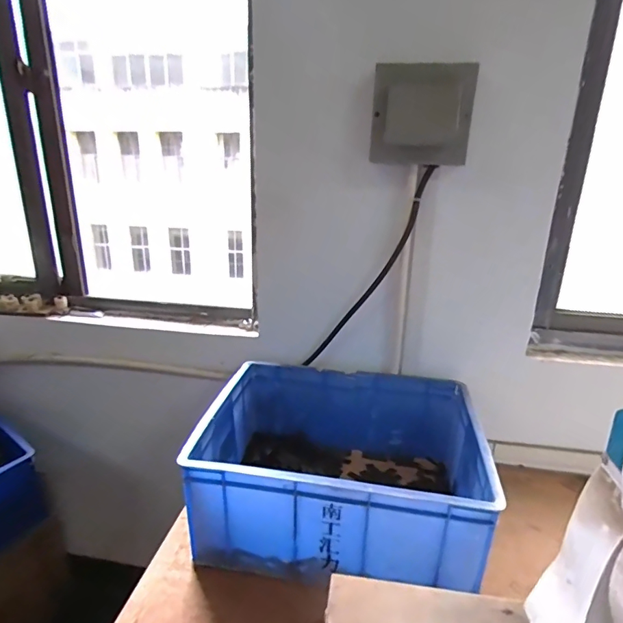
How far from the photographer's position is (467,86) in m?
0.801

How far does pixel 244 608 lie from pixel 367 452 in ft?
1.596

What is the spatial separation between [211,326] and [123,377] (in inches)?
16.59

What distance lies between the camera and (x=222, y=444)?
915 millimetres

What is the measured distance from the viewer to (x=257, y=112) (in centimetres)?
98.4

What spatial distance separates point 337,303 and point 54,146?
3.293 feet

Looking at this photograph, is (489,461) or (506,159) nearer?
(489,461)

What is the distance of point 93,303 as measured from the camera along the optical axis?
3.983 feet

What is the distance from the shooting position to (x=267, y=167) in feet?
3.407

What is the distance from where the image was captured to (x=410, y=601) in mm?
519

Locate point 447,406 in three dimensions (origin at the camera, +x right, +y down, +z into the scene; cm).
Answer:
(32.1, 22.4, 102.7)

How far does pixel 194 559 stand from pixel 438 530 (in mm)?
447

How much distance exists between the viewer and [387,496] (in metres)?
0.695

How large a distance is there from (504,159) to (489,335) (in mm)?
398

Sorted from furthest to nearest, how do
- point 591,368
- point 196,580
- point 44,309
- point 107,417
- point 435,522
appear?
point 107,417 > point 44,309 > point 591,368 > point 196,580 > point 435,522

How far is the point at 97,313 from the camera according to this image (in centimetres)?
121.2

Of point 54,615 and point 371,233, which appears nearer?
point 371,233

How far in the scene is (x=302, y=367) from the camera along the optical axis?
108.9 centimetres

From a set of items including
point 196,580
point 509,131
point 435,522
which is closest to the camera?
point 435,522

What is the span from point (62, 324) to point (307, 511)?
865 mm

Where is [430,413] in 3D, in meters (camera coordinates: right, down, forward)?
(0.286, 0.245, 1.041)

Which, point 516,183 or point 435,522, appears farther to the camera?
point 516,183

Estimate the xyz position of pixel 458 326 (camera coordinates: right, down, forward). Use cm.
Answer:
(35.3, 3.5, 104.6)
